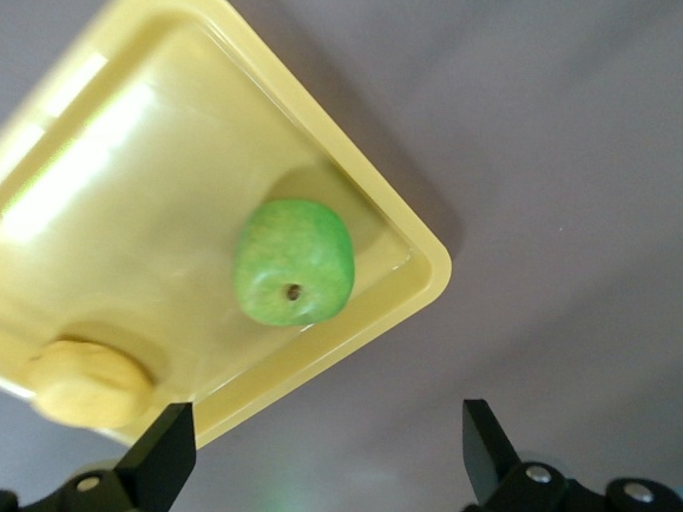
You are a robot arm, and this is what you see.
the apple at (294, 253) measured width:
7.3cm
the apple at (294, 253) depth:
26.6cm
